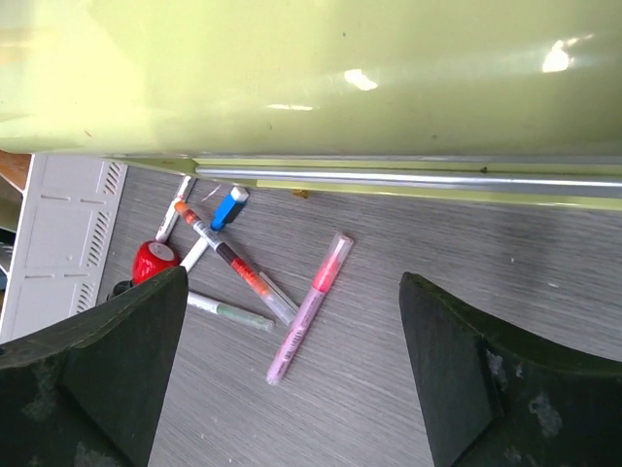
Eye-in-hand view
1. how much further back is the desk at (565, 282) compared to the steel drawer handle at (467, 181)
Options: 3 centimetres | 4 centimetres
4 centimetres
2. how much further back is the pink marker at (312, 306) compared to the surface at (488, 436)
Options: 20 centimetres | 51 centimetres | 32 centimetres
20 centimetres
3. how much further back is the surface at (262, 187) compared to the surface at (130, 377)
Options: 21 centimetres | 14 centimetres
21 centimetres
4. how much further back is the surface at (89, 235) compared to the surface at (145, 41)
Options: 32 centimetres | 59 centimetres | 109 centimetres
32 centimetres
